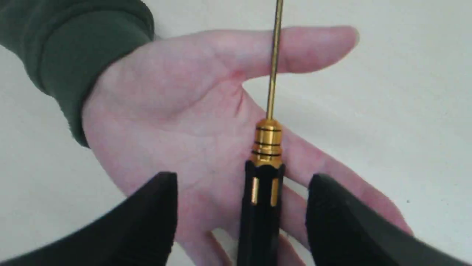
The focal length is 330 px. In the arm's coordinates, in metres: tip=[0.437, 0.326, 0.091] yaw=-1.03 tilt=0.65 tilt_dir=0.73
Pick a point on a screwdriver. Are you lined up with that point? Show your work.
Screwdriver: pixel (263, 207)
Spot straight below the gripper: (247, 199)
Error right in the image ~ 0.007 m
Error up in the image ~ -0.003 m
Image right, in the arm's axes = (cos(yaw), sin(yaw)) = (cos(-1.03), sin(-1.03)) = (0.515, -0.857)
Image up, in the arm's axes = (-sin(yaw), cos(yaw)) = (0.857, 0.515)
Move = error right * image right + error up * image up = 0.007 * (0.515, -0.857) + (-0.003) * (0.857, 0.515) = (0.001, -0.008) m
New position = tip + move = (0.437, 0.326) + (0.001, -0.008) = (0.438, 0.318) m
Distance to move = sqrt(0.001**2 + (-0.008)**2) = 0.008 m
Lined up (within 0.02 m)? 0.008 < 0.02, so yes
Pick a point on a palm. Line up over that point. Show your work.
Palm: pixel (184, 111)
Spot straight below the gripper: (247, 199)
Error right in the image ~ -0.028 m
Error up in the image ~ 0.038 m
Image right, in the arm's axes = (cos(yaw), sin(yaw)) = (cos(-1.03), sin(-1.03)) = (0.515, -0.857)
Image up, in the arm's axes = (-sin(yaw), cos(yaw)) = (0.857, 0.515)
Move = error right * image right + error up * image up = -0.028 * (0.515, -0.857) + 0.038 * (0.857, 0.515) = (0.018, 0.044) m
New position = tip + move = (0.437, 0.326) + (0.018, 0.044) = (0.455, 0.370) m
Distance to move = sqrt(0.018**2 + 0.044**2) = 0.048 m
Lined up before the move (within 0.02 m)? 0.048 >= 0.02, so no
